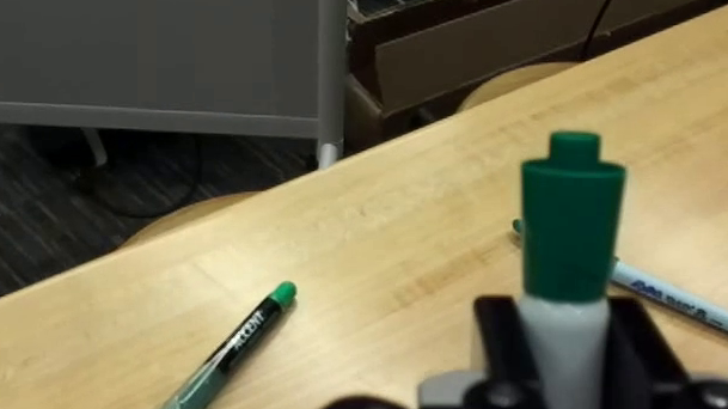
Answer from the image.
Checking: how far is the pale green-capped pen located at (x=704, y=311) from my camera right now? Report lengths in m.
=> The pale green-capped pen located at (x=704, y=311) is at a depth of 0.40m.
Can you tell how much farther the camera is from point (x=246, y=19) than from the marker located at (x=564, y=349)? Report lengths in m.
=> Relative to the camera, point (x=246, y=19) is deeper than the marker located at (x=564, y=349) by 1.33m.
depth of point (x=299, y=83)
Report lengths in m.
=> From the lens, point (x=299, y=83) is about 1.58m away.
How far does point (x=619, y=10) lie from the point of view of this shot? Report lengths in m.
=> The camera sees point (x=619, y=10) at a depth of 1.70m.
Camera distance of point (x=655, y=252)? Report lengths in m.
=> Point (x=655, y=252) sits 0.44m from the camera.
